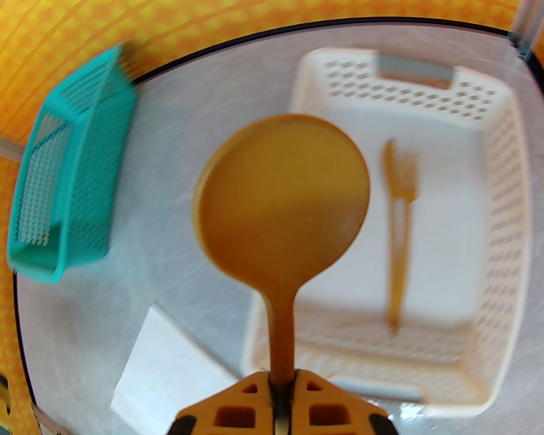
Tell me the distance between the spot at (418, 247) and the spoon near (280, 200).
224 mm
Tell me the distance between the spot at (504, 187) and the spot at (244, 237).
262 mm
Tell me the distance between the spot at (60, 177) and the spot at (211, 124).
358 mm
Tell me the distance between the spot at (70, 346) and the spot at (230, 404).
494 mm
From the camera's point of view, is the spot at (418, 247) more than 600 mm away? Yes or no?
no
